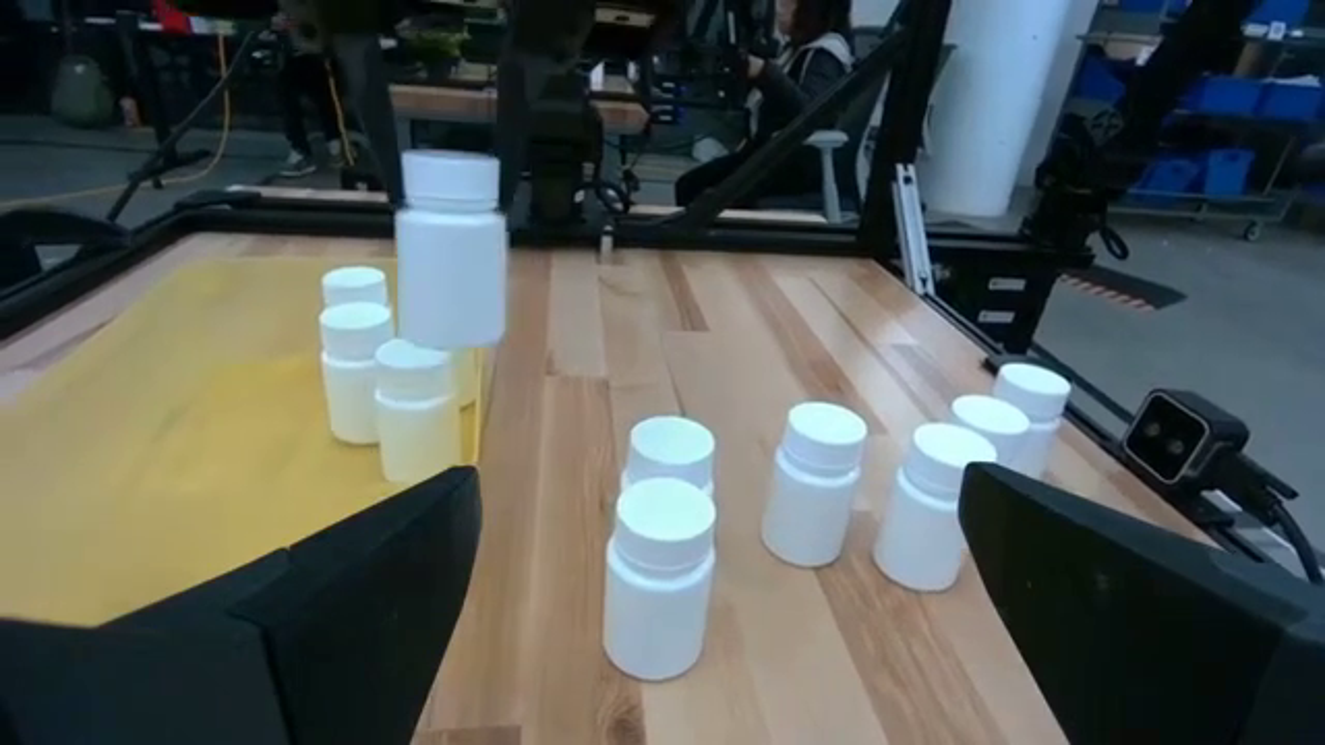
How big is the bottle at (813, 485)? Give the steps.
Actual span: about 7.8 cm
Opposite edges: (799, 566), (828, 405)
Span in pixels = sqrt((828 - 799)^2 + (566 - 405)^2) = 164 px
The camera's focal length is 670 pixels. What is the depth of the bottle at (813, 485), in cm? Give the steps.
Depth = focal length * actual span / span in pixels = 670 * 7.8 / 164 = 31.9 cm
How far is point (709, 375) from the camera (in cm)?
48.5
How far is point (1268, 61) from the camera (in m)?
3.698
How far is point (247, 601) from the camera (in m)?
0.063
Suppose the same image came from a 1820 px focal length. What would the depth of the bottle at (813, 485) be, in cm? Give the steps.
Depth = focal length * actual span / span in pixels = 1820 * 7.8 / 164 = 86.6 cm
